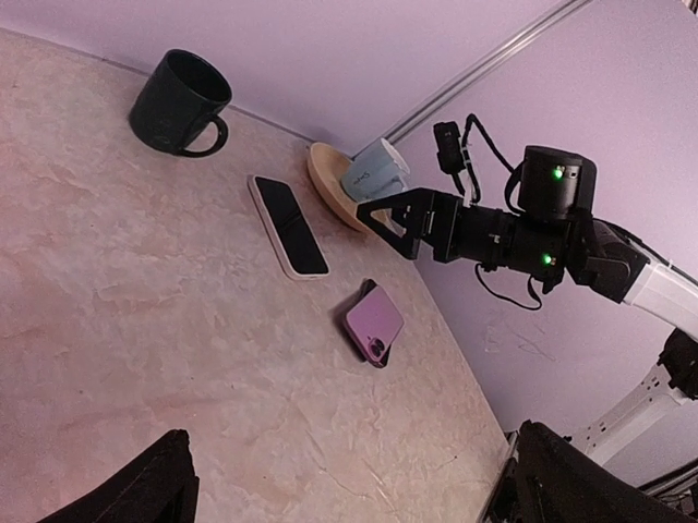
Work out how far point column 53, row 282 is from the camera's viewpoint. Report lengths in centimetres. 21.1
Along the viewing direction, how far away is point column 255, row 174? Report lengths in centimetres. 50.2
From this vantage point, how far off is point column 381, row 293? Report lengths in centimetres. 55.2
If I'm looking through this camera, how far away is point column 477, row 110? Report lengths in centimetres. 81.0
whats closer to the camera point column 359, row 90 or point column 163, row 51 point column 163, row 51
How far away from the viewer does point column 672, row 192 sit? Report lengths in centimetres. 57.9
